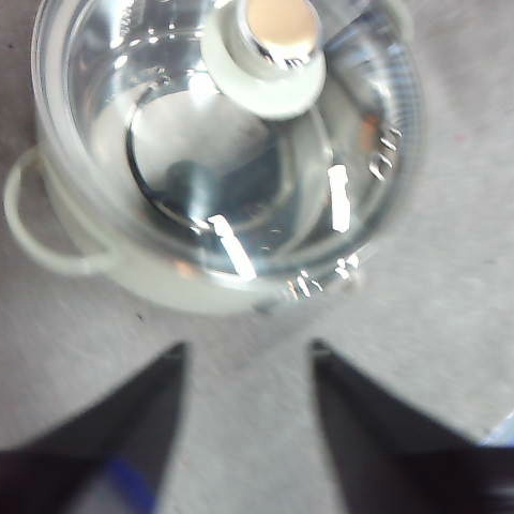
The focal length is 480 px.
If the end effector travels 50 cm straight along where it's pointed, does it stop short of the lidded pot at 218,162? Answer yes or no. No.
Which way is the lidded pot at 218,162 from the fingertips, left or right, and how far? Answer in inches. left by 1.0
